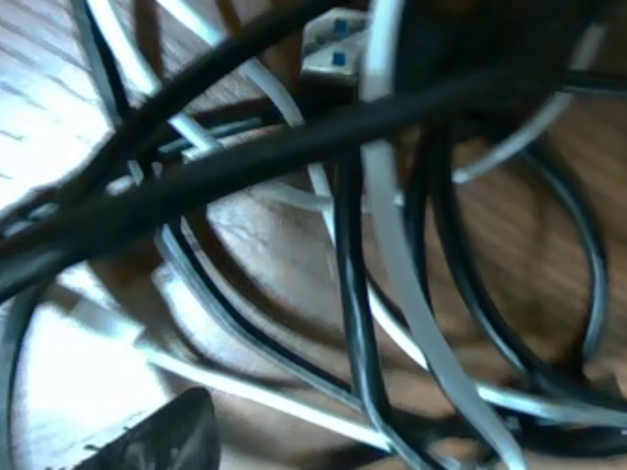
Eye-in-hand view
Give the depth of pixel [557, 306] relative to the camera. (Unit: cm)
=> 14.2 cm.
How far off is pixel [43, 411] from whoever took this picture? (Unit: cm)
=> 14.9 cm.
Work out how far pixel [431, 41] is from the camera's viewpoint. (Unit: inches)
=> 4.5 in.
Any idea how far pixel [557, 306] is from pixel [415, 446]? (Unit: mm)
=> 50 mm.
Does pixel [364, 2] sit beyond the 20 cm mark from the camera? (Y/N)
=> N.
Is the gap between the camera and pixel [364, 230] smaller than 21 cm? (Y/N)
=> Y.
